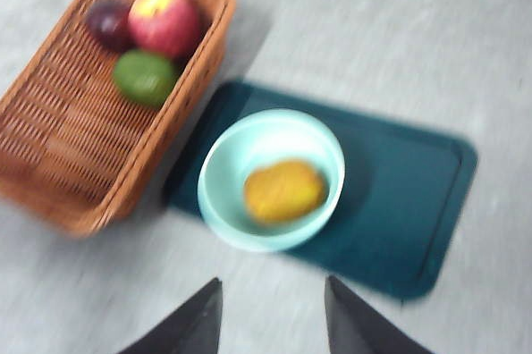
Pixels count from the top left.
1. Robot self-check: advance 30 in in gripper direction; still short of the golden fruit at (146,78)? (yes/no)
no
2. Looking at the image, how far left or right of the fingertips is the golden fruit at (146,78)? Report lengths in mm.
left by 124
